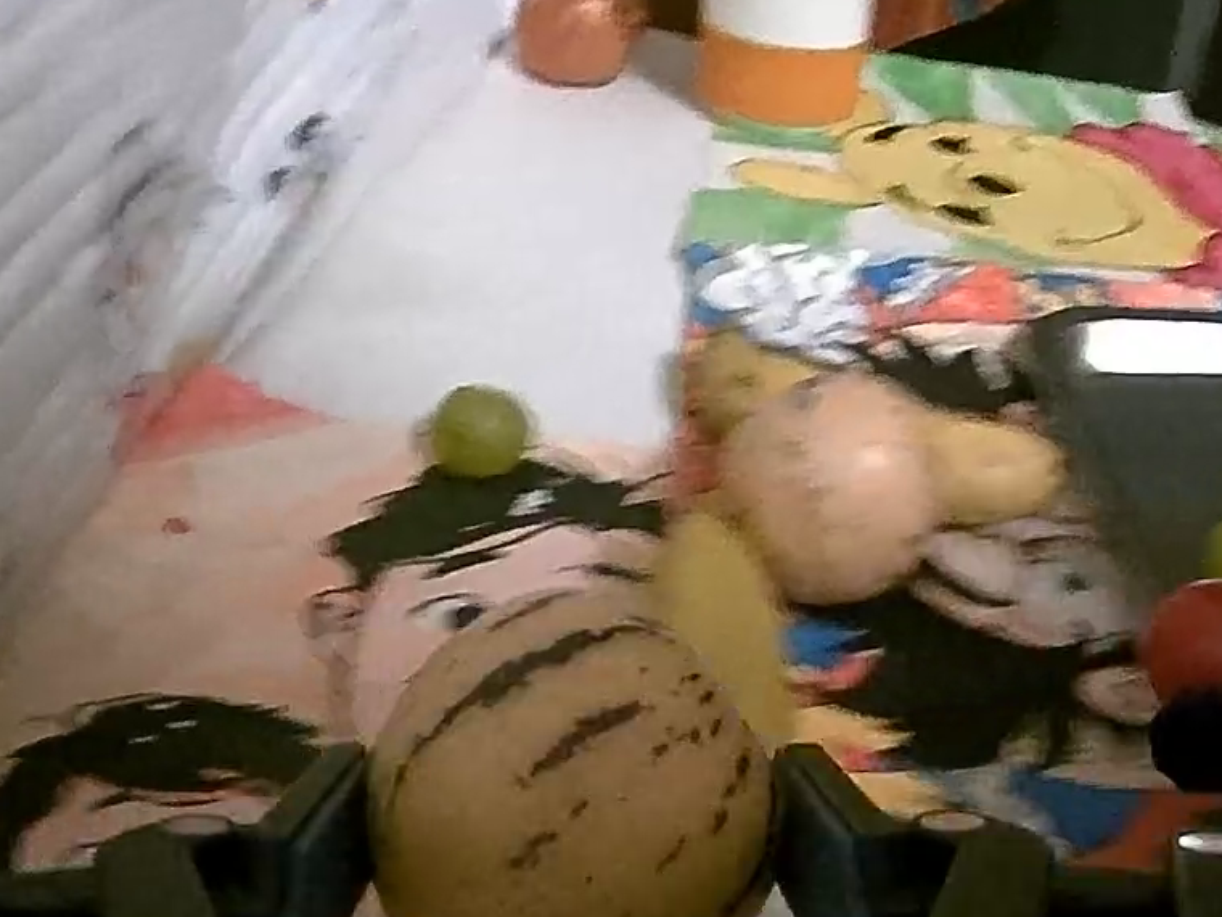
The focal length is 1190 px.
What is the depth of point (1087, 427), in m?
0.336
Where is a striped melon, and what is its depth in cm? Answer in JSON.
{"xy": [573, 801], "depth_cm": 12.2}
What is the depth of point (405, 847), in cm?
12.6
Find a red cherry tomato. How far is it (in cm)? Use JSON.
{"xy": [1216, 634], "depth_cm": 18.1}
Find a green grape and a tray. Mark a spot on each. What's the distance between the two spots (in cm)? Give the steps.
Green grape: pixel (483, 431), depth ≈ 30.7 cm
Tray: pixel (1180, 417), depth ≈ 35.2 cm
Offset across the image ≈ 22.1 cm
Depth offset = 35.2 - 30.7 = 4.5 cm
Straight-line distance = sqrt(offset across the image^2 + depth offset^2) = sqrt(22.1^2 + 4.5^2) = 22.6 cm
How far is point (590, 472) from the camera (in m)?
0.319
